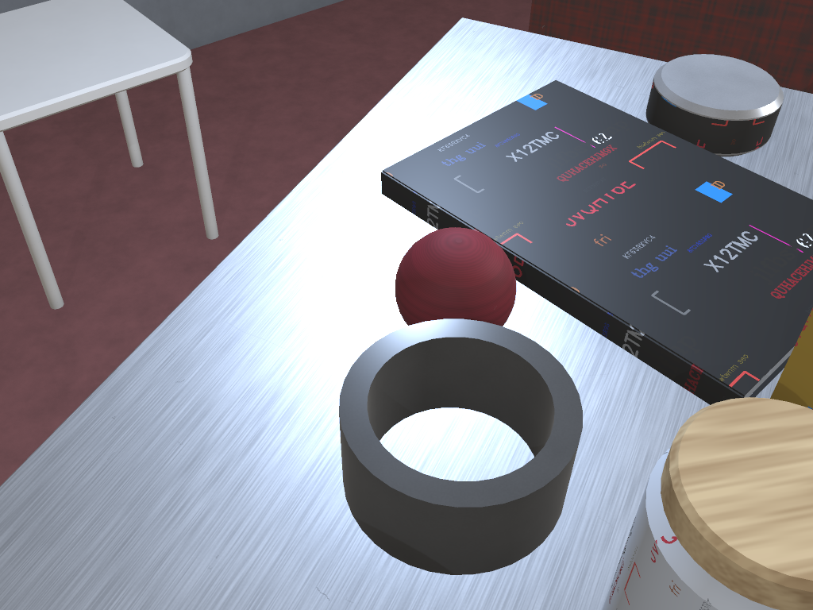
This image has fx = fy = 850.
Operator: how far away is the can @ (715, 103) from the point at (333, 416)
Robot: ~33.2 centimetres
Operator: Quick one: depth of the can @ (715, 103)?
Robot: ~55.0 centimetres
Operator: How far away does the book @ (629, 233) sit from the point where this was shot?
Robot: ~47.8 centimetres
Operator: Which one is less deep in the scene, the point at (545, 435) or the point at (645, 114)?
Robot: the point at (545, 435)
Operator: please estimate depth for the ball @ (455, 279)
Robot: ~39.3 centimetres
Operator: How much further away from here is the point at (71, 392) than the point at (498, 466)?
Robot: ~126.3 centimetres
